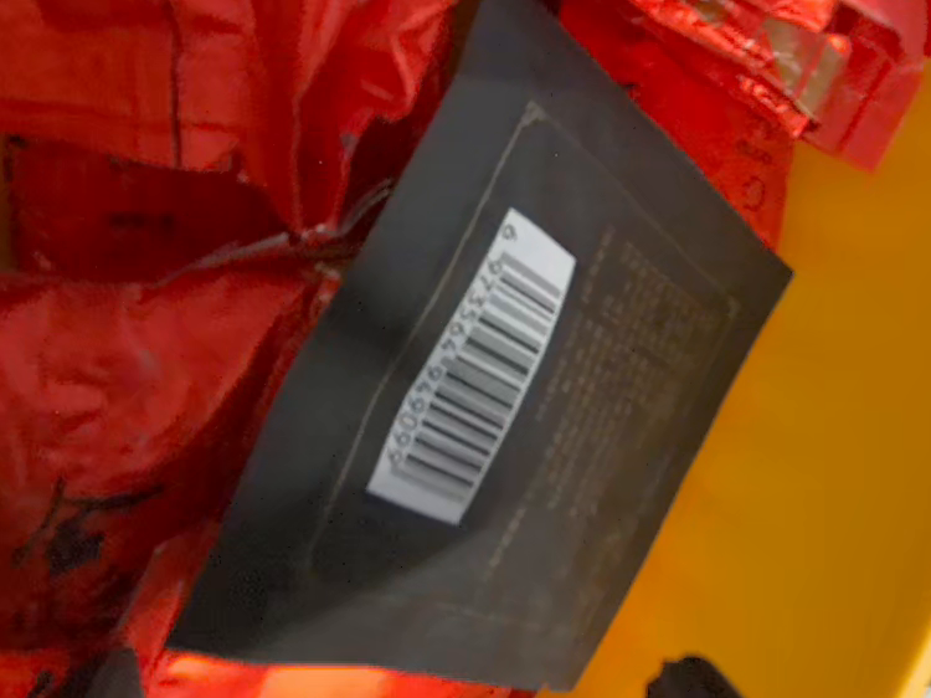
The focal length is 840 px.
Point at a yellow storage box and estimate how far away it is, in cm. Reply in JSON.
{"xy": [913, 400], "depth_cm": 12.5}
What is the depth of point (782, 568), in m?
0.134
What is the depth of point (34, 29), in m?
0.080
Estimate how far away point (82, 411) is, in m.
0.085
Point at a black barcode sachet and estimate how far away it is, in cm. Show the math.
Pixel: (512, 373)
Edge pixels: (408, 509), (546, 234)
Size in pixels = sqrt((546 - 408)**2 + (509 - 234)**2) = 308 px
Physical size ~ 3.4 cm
Distance = focal length * physical size / size in pixels = 840 * 3.4 / 308 = 9.3 cm
